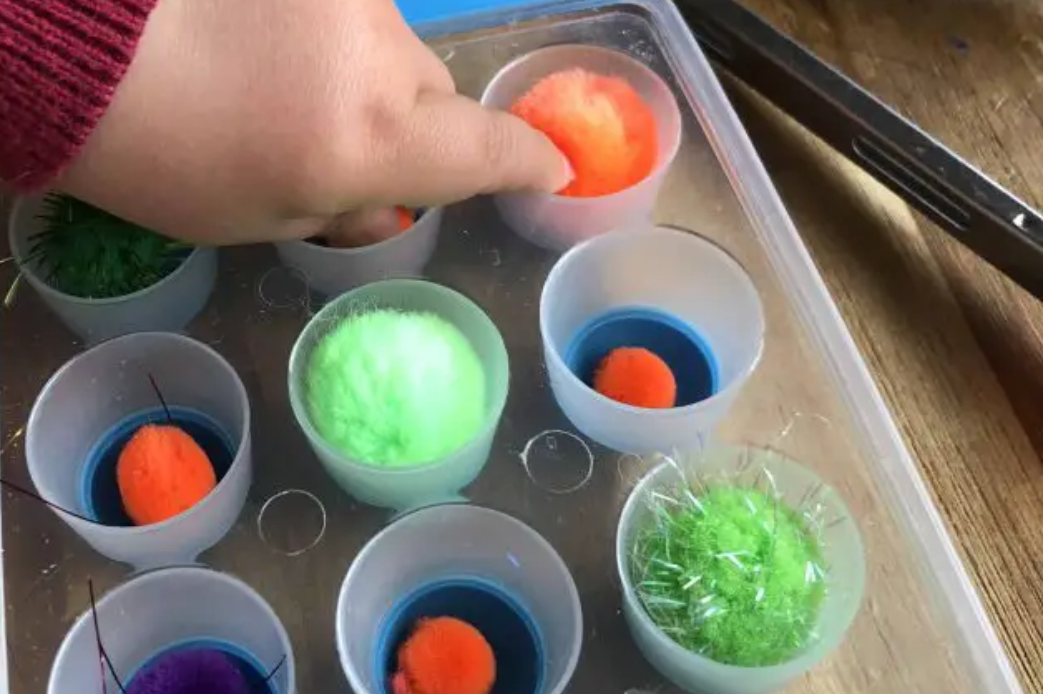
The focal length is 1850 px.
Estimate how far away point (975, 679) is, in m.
0.299
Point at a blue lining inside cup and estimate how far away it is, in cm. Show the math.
Pixel: (655, 341)
Opposite edges: (578, 331), (718, 367)
Size in pixels = sqrt((718 - 578)**2 + (367 - 331)**2) = 145 px
Real size ~ 2.7 cm
Distance from the camera = focal length * real size / size in pixels = 1850 * 2.7 / 145 = 34.4 cm
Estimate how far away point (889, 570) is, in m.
0.311
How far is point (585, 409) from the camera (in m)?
0.327
